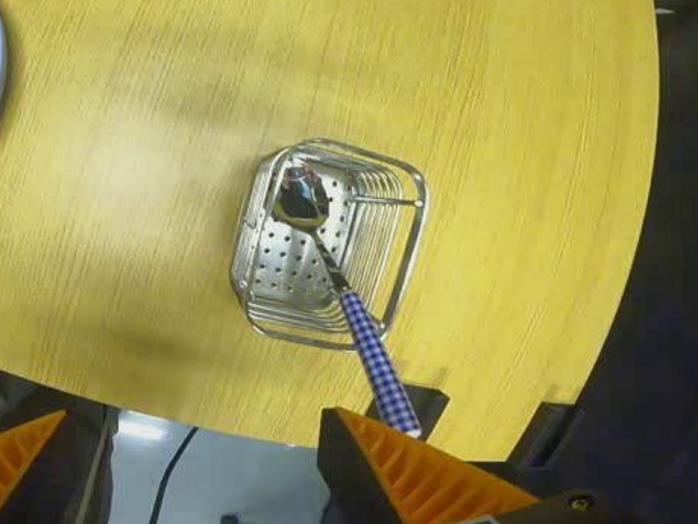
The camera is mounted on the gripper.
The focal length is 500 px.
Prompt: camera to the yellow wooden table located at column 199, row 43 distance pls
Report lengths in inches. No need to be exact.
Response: 11in

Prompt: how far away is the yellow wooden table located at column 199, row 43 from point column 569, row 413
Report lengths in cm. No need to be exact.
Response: 46cm

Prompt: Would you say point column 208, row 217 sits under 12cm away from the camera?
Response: no

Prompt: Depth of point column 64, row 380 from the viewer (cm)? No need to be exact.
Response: 28cm

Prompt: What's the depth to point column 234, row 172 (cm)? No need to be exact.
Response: 30cm

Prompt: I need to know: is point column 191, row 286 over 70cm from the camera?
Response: no

